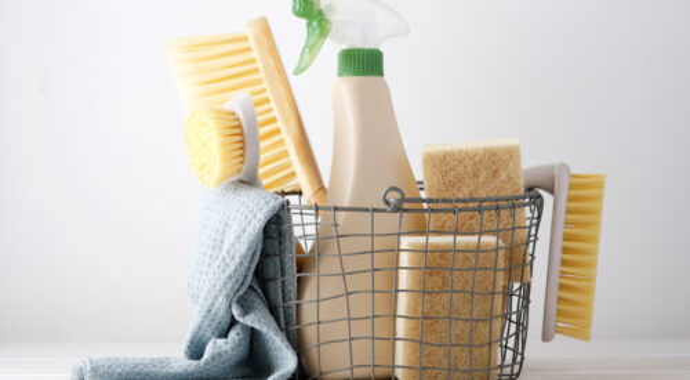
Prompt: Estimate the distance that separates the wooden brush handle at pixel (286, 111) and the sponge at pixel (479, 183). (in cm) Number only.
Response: 15.4

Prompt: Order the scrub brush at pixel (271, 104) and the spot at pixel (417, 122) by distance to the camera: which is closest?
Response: scrub brush at pixel (271, 104)

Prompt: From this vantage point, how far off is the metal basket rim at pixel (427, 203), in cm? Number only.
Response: 80.9

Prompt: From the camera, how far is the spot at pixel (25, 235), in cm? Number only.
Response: 113.6

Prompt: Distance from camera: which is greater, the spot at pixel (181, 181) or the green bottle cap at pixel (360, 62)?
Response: spot at pixel (181, 181)

